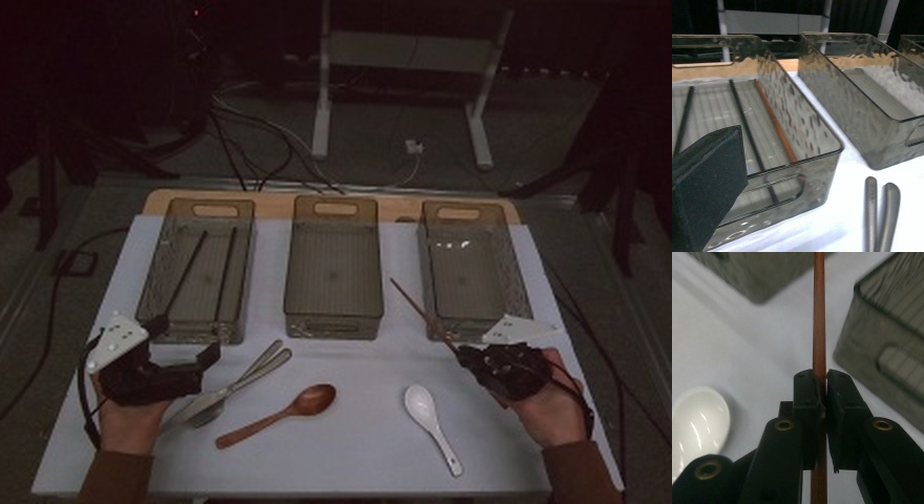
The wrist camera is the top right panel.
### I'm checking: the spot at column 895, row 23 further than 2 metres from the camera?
no

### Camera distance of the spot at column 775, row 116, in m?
around 0.324 metres

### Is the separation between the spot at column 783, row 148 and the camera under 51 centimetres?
yes

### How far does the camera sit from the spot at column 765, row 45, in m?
around 0.329 metres

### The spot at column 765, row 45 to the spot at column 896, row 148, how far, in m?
around 0.224 metres

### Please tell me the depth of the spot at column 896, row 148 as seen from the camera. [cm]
around 24.6 centimetres

